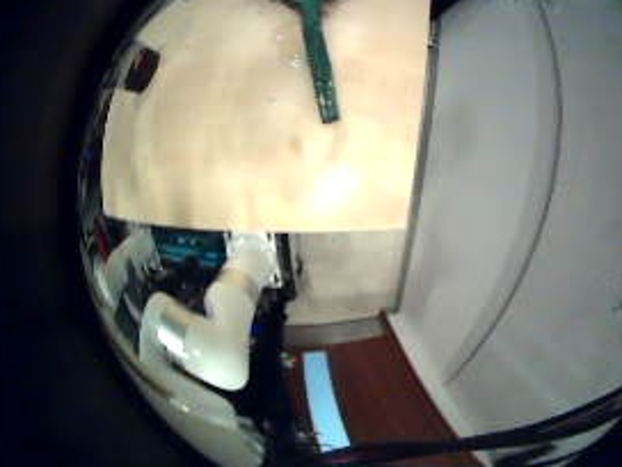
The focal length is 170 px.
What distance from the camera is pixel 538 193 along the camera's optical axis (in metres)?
0.198

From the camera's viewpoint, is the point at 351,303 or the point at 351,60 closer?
the point at 351,60

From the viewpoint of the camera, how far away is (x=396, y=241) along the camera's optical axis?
3.867 ft

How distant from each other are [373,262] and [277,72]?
1263mm

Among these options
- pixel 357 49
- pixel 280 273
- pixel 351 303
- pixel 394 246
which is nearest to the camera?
pixel 357 49

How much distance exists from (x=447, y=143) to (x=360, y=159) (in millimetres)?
750

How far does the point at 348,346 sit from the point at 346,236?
3.227ft

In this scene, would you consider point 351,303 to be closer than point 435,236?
No

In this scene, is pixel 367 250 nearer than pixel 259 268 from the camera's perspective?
No

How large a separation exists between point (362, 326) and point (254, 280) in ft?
4.980

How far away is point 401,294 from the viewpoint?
1.347 metres

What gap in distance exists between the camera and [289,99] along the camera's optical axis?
28.0 centimetres

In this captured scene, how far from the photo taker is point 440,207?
759 millimetres

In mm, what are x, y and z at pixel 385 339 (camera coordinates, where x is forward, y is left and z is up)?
(1347, -563, -985)

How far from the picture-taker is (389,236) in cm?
116.3

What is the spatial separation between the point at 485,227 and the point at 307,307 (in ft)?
4.618

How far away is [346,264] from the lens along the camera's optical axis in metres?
1.272

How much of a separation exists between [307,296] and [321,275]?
0.237m

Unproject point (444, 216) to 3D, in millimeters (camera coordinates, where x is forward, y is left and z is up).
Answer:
(727, -705, 71)

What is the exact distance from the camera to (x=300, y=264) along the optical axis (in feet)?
3.996

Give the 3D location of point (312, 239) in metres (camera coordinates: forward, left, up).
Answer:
(1.193, -0.007, -0.038)

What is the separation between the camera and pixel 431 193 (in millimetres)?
831

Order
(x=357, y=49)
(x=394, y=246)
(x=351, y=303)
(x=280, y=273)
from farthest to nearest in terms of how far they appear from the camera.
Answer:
(x=351, y=303) → (x=394, y=246) → (x=280, y=273) → (x=357, y=49)
